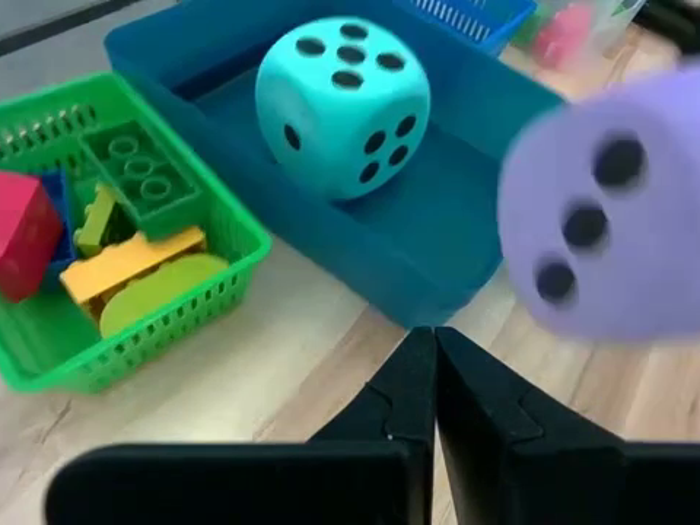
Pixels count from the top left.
The distance from the surface at 121,321 to the surface at 271,419 is 0.083 m.
The distance from the surface at 45,41 to the surface at 638,337 is 2.066 m.
The distance from the surface at 371,286 to the surface at 317,242 is 0.038 m.
Seen from the camera, the surface at 271,419 lies at a depth of 0.237 m.
